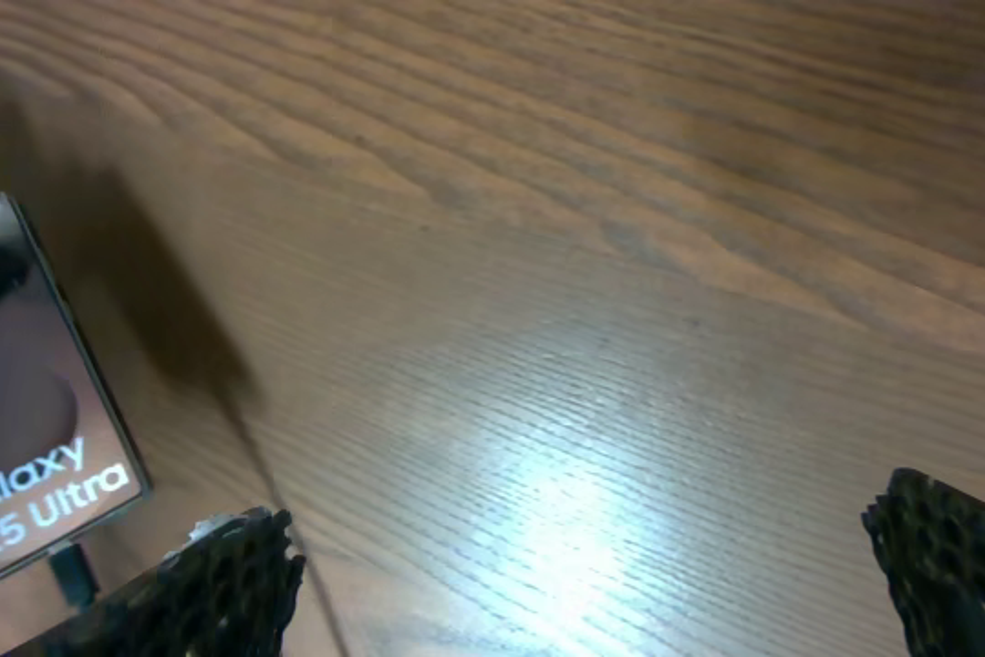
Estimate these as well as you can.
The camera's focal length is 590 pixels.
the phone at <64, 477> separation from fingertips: 0.269 meters.
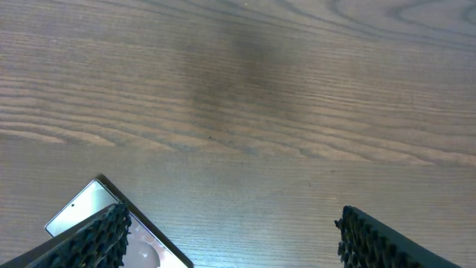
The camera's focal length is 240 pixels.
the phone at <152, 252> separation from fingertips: 0.232 meters.
